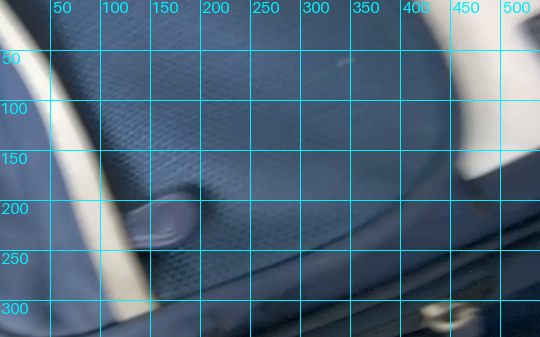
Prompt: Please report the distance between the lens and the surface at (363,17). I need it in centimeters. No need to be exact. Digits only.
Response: 10

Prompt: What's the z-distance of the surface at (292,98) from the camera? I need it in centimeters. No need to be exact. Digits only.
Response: 9

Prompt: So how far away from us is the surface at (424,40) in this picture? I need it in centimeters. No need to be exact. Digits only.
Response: 10

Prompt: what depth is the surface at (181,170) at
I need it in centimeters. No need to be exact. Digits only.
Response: 8

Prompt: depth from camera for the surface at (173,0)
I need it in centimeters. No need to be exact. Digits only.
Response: 9

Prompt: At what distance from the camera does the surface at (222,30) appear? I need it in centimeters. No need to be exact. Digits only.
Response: 9

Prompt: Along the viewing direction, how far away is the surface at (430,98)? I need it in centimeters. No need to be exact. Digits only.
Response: 9

